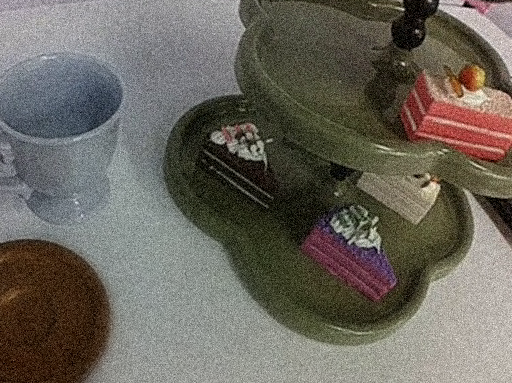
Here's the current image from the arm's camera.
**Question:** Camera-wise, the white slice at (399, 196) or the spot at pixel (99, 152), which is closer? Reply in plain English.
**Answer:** Comparing the white slice at (399, 196) with the spot at pixel (99, 152), the nearer to the camera is the spot at pixel (99, 152).

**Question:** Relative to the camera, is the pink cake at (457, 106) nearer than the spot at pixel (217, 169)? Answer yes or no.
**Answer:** yes

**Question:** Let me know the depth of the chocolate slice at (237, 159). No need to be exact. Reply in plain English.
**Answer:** From the lens, the chocolate slice at (237, 159) is about 34 centimeters away.

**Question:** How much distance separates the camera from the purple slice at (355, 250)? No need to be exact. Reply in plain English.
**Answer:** The scene depth at the purple slice at (355, 250) is 31 centimeters.

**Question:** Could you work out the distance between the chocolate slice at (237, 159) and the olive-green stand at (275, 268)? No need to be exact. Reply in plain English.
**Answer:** In the real scene, the chocolate slice at (237, 159) and the olive-green stand at (275, 268) are separated by 9 centimeters, point to point.

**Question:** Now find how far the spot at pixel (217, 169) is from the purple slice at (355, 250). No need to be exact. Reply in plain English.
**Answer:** The distance separating the purple slice at (355, 250) and the spot at pixel (217, 169) is roughly 12 centimeters.

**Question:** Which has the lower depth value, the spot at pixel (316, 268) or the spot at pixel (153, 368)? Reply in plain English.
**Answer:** Looking at the spot at pixel (316, 268) and the spot at pixel (153, 368), what sits nearer the lens is the spot at pixel (153, 368).

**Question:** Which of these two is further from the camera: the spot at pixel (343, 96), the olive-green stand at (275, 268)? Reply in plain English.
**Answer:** Between the olive-green stand at (275, 268) and the spot at pixel (343, 96), the one that lies farther from the camera is the olive-green stand at (275, 268).

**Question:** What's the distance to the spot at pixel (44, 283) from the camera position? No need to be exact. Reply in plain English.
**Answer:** The scene depth at the spot at pixel (44, 283) is 27 centimeters.

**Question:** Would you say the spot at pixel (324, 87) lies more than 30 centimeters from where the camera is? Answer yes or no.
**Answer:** no

